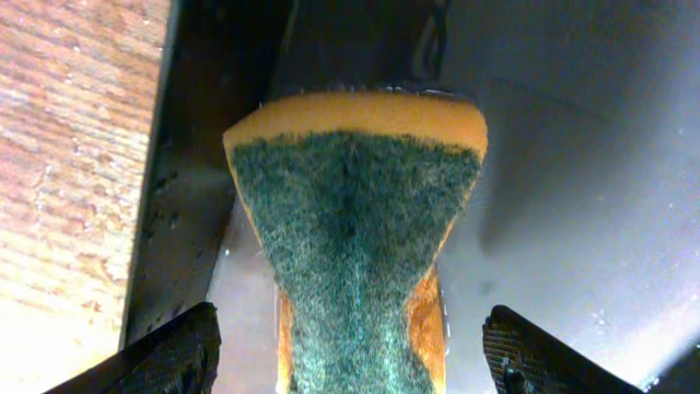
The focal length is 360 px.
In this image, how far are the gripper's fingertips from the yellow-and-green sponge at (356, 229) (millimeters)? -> The gap is 37mm.
